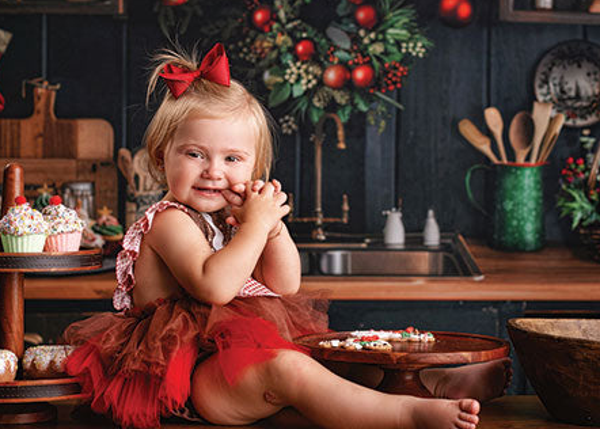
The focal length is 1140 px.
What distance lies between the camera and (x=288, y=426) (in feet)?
5.86

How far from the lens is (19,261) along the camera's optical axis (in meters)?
1.84

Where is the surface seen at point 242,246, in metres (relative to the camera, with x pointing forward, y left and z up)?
(1.80, 0.09, -0.05)

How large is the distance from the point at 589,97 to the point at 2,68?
2068 mm

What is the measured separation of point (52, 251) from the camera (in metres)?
1.90

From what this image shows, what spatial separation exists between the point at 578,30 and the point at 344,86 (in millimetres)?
880

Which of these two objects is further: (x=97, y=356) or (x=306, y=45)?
(x=306, y=45)

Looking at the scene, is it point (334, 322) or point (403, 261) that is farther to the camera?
point (403, 261)

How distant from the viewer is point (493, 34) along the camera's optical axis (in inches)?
157

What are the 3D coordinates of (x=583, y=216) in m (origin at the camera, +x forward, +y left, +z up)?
(3.69, -0.92, -0.01)

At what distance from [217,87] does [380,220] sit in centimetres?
215

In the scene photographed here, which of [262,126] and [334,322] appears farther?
[334,322]

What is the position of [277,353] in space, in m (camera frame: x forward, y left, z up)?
(1.76, 0.03, -0.21)

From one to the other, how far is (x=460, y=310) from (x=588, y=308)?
367 millimetres

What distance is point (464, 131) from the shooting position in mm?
3871

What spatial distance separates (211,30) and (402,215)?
36.9 inches

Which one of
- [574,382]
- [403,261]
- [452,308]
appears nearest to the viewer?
[574,382]

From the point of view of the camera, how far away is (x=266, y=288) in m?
1.96

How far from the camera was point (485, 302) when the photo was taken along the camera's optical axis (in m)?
3.24

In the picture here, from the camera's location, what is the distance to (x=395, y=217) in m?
3.83

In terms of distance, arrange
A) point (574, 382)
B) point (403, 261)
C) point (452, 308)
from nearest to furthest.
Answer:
point (574, 382), point (452, 308), point (403, 261)

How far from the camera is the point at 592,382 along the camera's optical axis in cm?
173

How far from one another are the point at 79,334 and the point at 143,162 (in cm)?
191
